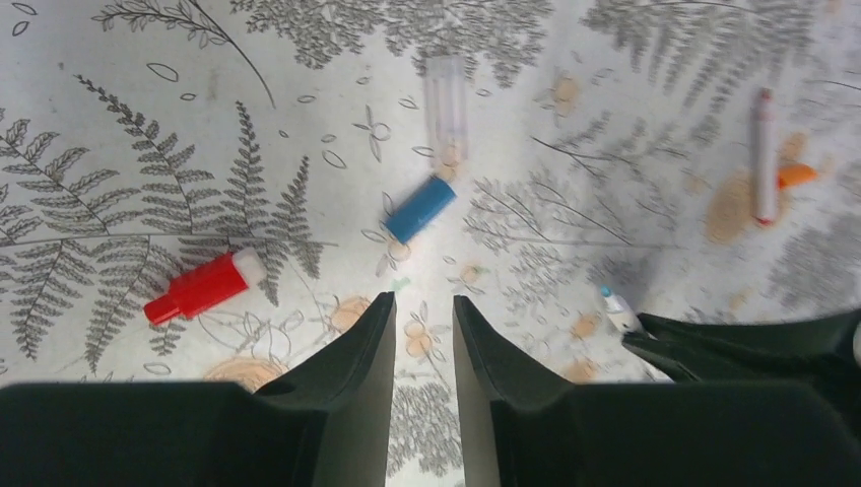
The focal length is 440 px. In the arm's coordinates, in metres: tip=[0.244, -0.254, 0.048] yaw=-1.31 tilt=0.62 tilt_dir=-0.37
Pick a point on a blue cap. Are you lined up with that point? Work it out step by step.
Blue cap: at (422, 207)
Spot straight below the gripper: (386, 255)
Error right in the image ≈ 0.014 m
Error up in the image ≈ 0.022 m
Image right, in the arm's axes = (cos(yaw), sin(yaw)) = (cos(-1.31), sin(-1.31)) = (0.258, -0.966)
Image up, in the arm's axes = (-sin(yaw), cos(yaw)) = (0.966, 0.258)
Move = error right × image right + error up × image up = 0.014 × (0.258, -0.966) + 0.022 × (0.966, 0.258) = (0.025, -0.008) m
Target = tip + move = (0.244, -0.254) + (0.025, -0.008) = (0.269, -0.262) m
Distance to move = √(0.025² + (-0.008)²) = 0.026 m
Lined up (within 0.02 m)? 0.026 ≥ 0.02, so no
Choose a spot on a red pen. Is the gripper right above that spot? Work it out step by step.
Red pen: at (225, 276)
Spot straight below the gripper: (386, 255)
Error right in the image ≈ -0.062 m
Error up in the image ≈ 0.006 m, after correcting for the viewing angle (in raw pixels, the point is below the landing spot)
Image right, in the arm's axes = (cos(yaw), sin(yaw)) = (cos(-1.31), sin(-1.31)) = (0.258, -0.966)
Image up, in the arm's axes = (-sin(yaw), cos(yaw)) = (0.966, 0.258)
Move = error right × image right + error up × image up = -0.062 × (0.258, -0.966) + 0.006 × (0.966, 0.258) = (-0.010, 0.061) m
Target = tip + move = (0.244, -0.254) + (-0.010, 0.061) = (0.234, -0.193) m
Distance to move = √((-0.010)² + 0.061²) = 0.062 m
Lined up (within 0.02 m)? 0.062 ≥ 0.02, so no
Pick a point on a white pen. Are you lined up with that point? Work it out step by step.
White pen: at (767, 157)
Spot straight below the gripper: (386, 255)
Error right in the image ≈ 0.229 m
Error up in the image ≈ 0.029 m
Image right, in the arm's axes = (cos(yaw), sin(yaw)) = (cos(-1.31), sin(-1.31)) = (0.258, -0.966)
Image up, in the arm's axes = (-sin(yaw), cos(yaw)) = (0.966, 0.258)
Move = error right × image right + error up × image up = 0.229 × (0.258, -0.966) + 0.029 × (0.966, 0.258) = (0.087, -0.214) m
Target = tip + move = (0.244, -0.254) + (0.087, -0.214) = (0.331, -0.468) m
Distance to move = √(0.087² + (-0.214)²) = 0.231 m
Lined up (within 0.02 m)? 0.231 ≥ 0.02, so no
